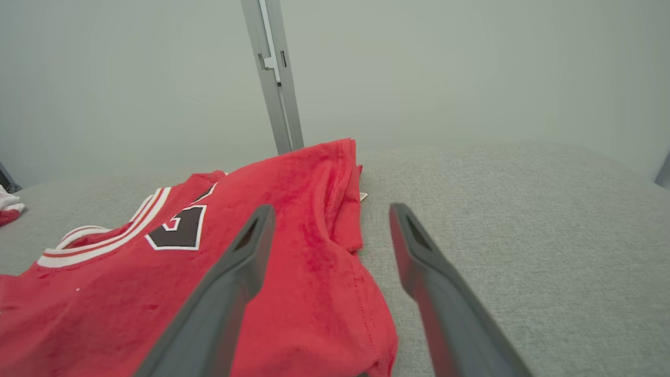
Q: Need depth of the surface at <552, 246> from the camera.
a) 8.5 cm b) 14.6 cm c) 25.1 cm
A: c
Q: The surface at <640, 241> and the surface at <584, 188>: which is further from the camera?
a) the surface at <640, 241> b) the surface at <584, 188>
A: b
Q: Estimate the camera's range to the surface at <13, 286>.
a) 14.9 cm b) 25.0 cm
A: b
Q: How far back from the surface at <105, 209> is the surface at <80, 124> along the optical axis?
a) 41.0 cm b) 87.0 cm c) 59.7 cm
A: a
